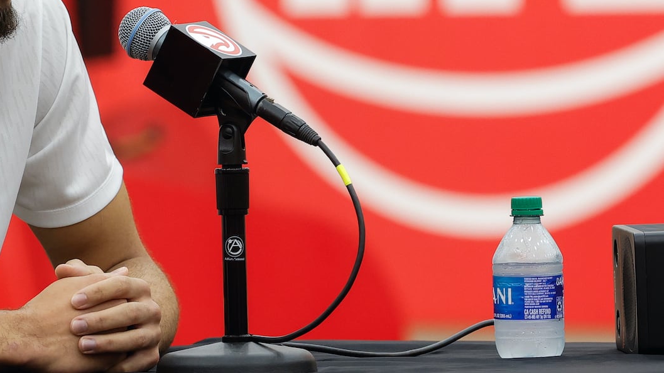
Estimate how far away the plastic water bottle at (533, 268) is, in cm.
465.8
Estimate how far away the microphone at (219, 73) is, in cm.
462.4
